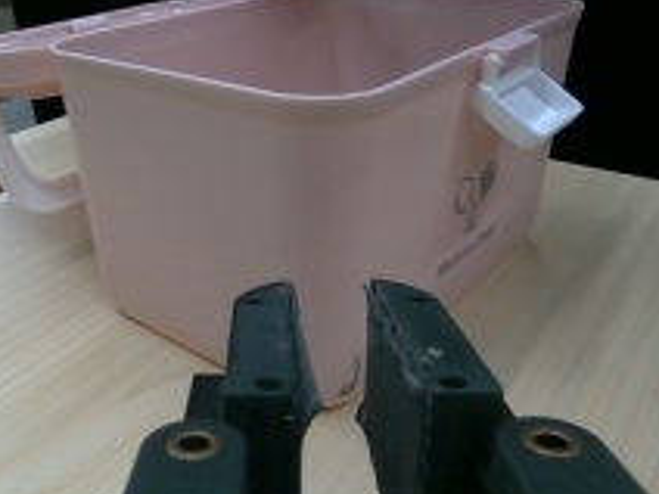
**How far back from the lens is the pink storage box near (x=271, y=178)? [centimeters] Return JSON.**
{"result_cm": 21.9}

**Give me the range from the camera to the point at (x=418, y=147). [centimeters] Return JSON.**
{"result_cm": 24.0}

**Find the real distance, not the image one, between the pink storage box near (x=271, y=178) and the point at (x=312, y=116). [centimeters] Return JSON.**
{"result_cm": 2.7}

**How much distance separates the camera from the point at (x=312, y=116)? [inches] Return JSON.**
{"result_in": 8.0}

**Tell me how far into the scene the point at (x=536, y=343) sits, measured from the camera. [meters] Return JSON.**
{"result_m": 0.314}

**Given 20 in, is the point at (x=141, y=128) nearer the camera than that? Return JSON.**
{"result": true}

